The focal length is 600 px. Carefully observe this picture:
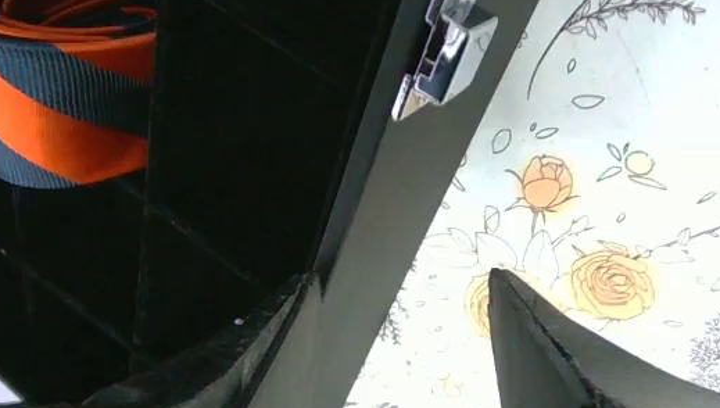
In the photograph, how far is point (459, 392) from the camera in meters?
0.250

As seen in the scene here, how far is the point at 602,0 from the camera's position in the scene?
15.6 centimetres

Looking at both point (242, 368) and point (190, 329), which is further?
point (190, 329)

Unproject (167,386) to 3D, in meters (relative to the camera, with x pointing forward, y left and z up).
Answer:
(0.081, 0.025, -0.024)

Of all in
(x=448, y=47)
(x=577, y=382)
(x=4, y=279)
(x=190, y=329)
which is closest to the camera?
(x=577, y=382)

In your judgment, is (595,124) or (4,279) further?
(4,279)

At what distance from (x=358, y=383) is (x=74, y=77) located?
0.182 m

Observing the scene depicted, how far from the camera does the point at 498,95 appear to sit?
0.184 metres

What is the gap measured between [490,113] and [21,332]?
276 millimetres

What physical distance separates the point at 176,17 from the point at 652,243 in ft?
0.501

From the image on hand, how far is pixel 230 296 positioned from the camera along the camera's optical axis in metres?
0.214

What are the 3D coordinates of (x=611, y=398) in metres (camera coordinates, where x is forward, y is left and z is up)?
(0.068, -0.030, -0.023)

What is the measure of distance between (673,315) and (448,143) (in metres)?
0.091

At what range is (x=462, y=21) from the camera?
0.107 m

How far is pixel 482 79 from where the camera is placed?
162 mm

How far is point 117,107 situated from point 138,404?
0.140 metres

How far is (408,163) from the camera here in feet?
0.490

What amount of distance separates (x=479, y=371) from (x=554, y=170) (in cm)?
9.6

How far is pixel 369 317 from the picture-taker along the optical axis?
0.732 feet

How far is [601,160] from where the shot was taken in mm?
174

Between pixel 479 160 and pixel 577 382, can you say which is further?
pixel 479 160

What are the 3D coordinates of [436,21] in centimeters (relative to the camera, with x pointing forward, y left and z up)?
(10.5, -1.4, 3.2)

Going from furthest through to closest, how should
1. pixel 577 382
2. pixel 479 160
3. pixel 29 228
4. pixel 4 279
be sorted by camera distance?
pixel 4 279
pixel 29 228
pixel 479 160
pixel 577 382
